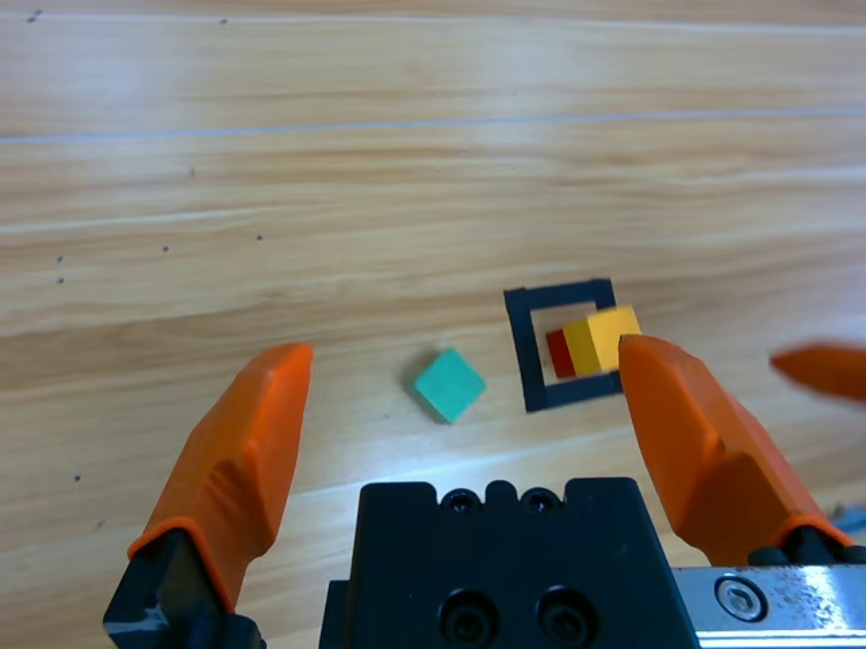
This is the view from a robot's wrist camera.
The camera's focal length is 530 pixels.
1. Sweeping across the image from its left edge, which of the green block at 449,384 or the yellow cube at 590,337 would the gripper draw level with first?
the green block
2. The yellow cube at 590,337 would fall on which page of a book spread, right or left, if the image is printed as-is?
right
